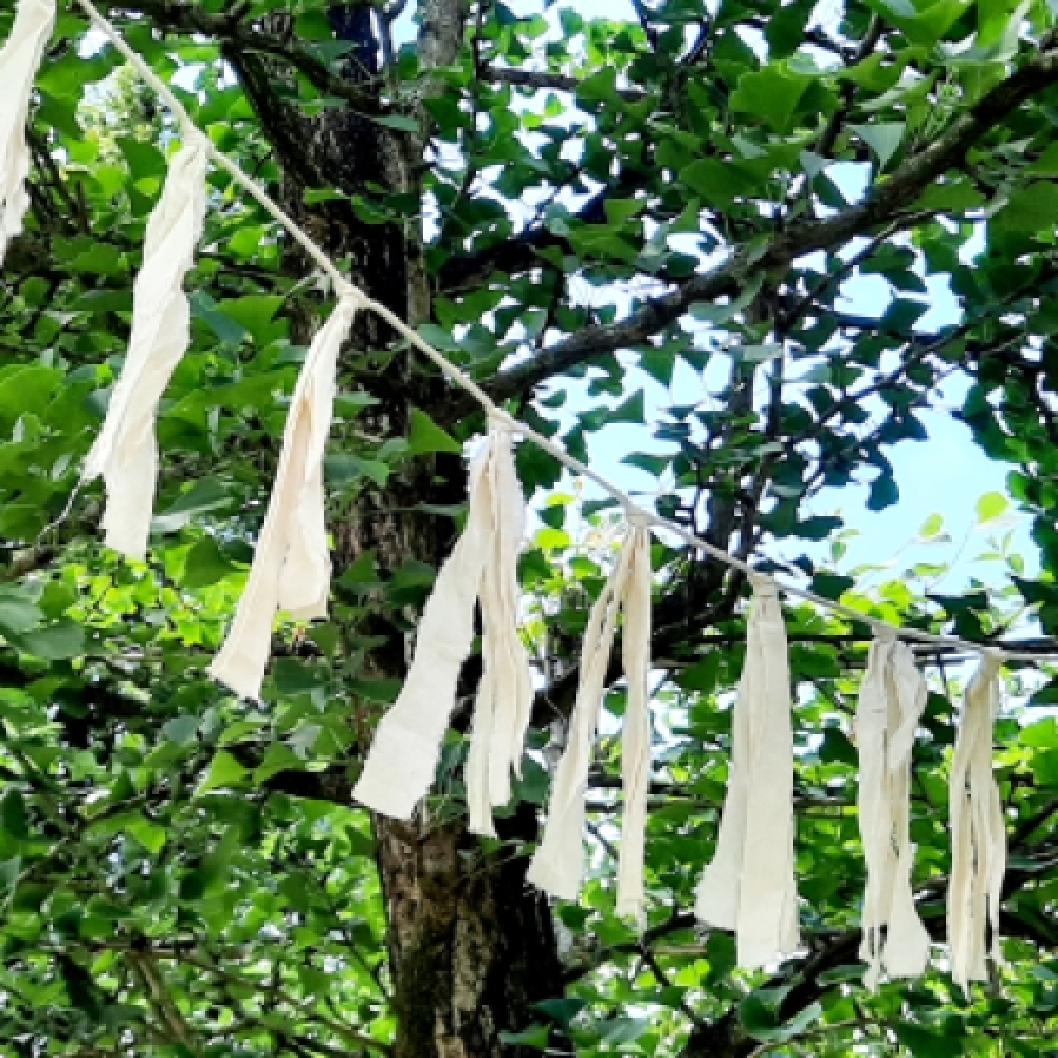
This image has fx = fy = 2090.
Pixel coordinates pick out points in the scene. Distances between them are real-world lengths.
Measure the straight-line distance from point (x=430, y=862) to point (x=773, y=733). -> 0.75m.
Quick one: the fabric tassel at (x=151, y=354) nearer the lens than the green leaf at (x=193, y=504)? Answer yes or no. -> Yes.
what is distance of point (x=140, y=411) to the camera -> 1.38m.
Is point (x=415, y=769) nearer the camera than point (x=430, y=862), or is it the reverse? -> Point (x=415, y=769).
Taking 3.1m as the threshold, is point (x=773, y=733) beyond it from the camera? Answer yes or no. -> No.
